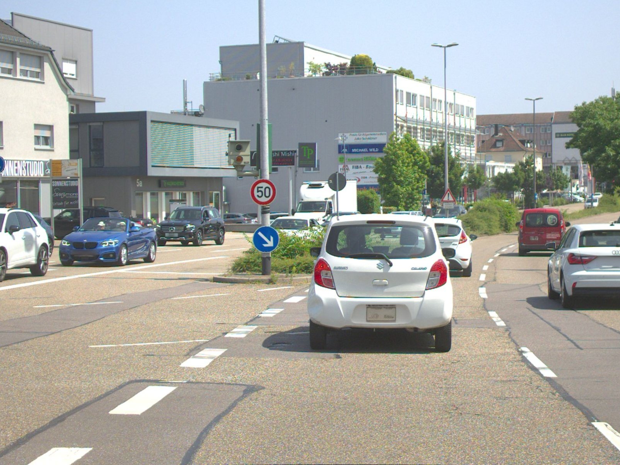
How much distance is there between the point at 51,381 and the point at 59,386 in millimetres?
310

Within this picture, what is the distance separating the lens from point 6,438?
906 centimetres

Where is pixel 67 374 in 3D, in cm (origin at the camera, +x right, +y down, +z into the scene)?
(-227, 132, 1248)

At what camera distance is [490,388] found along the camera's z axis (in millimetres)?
11771

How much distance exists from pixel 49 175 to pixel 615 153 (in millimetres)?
31571

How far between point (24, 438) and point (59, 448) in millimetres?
474

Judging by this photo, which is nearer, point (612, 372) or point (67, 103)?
point (612, 372)

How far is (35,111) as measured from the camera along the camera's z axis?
66.9 metres

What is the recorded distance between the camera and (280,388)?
1172cm

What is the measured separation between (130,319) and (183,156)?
6186 centimetres

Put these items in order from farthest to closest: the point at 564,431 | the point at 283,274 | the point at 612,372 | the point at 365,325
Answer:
the point at 283,274, the point at 365,325, the point at 612,372, the point at 564,431

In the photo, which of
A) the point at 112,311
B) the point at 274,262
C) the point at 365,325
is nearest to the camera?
the point at 365,325

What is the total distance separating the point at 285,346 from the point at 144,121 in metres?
62.8

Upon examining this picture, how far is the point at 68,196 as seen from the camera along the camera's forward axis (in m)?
60.9

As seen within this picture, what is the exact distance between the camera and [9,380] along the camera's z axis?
12022 millimetres

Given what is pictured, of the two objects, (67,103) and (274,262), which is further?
(67,103)

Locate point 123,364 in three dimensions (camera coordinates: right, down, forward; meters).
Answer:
(-1.89, 1.32, 13.48)

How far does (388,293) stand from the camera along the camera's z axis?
14.1 meters

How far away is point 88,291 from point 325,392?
14.7 m

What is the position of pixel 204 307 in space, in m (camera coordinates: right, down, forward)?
(-1.70, 1.19, 21.39)

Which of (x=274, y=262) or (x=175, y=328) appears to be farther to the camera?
(x=274, y=262)

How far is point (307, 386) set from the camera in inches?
469

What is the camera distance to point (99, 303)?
22.0m
